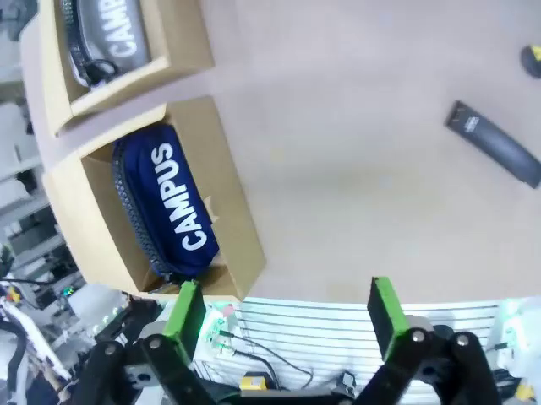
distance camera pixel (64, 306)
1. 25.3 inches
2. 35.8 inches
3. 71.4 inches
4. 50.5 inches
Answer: 3
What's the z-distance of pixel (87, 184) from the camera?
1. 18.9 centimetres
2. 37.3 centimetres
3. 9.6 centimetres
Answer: 2
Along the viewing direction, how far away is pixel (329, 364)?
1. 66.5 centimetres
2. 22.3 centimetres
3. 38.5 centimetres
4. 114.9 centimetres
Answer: 1
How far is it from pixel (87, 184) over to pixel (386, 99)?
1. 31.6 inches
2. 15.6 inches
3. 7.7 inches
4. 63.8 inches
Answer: 2
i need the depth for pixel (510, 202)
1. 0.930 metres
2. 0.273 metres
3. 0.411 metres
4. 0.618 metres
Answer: 2
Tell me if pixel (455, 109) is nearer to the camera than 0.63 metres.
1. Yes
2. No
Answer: 1
